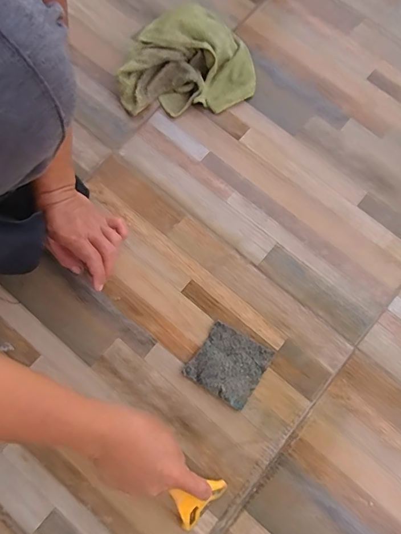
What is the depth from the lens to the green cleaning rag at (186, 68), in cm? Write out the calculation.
Edge pixels: (116, 74), (255, 74)
Actual span across the line of sight ~ 18.9 cm
Span in pixels = 255 - 116 = 139 px
Focal length ~ 420 px
Distance from the camera = focal length * actual span / span in pixels = 420 * 18.9 / 139 = 57.1 cm
